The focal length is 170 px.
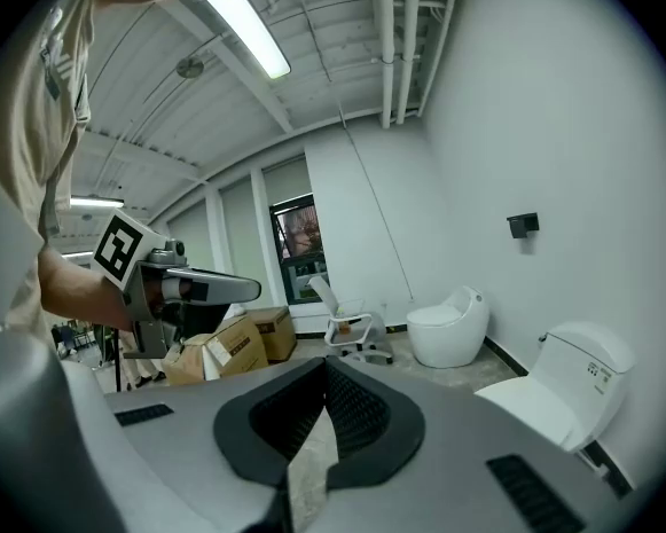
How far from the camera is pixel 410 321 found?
1.270 meters

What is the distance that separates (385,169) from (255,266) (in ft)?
7.187

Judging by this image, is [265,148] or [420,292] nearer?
[420,292]

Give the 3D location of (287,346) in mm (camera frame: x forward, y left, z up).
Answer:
(1784, 509, -895)

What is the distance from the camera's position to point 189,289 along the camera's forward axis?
0.147 m

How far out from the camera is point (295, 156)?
2.188 metres

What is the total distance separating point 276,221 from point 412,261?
74.03 inches

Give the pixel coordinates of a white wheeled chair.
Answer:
(349, 322)

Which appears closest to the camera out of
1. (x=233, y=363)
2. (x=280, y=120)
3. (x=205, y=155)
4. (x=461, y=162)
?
(x=233, y=363)

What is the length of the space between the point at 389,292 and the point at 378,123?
2096mm

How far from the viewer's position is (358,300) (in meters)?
1.735

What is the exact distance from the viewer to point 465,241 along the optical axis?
4.915 ft

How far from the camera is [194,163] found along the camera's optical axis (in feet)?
6.628

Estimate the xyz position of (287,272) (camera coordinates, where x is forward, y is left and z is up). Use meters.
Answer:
(2.417, 0.653, -0.080)

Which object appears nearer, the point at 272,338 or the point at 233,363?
the point at 233,363

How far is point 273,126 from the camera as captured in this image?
1840mm

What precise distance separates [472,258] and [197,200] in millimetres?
4035

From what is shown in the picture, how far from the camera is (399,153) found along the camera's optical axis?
5.870 feet
